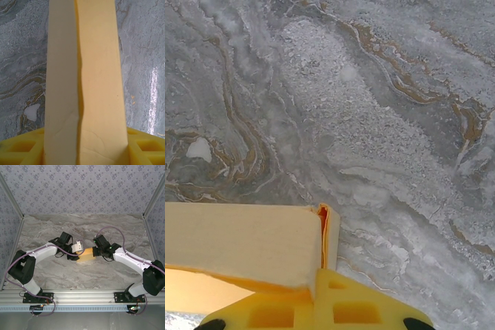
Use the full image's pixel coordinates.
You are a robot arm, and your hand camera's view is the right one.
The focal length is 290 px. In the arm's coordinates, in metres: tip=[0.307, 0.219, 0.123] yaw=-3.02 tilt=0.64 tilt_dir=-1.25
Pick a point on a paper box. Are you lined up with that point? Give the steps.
Paper box: pixel (198, 236)
Where the gripper would land, going straight down: (335, 257)
Offset right in the image ~ -0.034 m
Offset up in the image ~ 0.016 m
Image right, in the arm's axes = (cos(yaw), sin(yaw)) = (cos(-3.02), sin(-3.02)) = (-0.993, -0.121)
Image up, in the arm's axes = (-sin(yaw), cos(yaw)) = (0.121, -0.993)
Move = offset right * image right + offset up * image up = -0.034 * (-0.993, -0.121) + 0.016 * (0.121, -0.993) = (0.036, -0.012) m
Target = tip + move = (0.307, 0.219) + (0.036, -0.012) = (0.343, 0.207) m
Length of the move = sqrt(0.036**2 + (-0.012)**2) = 0.038 m
Lined up (within 0.02 m)? 0.038 >= 0.02, so no
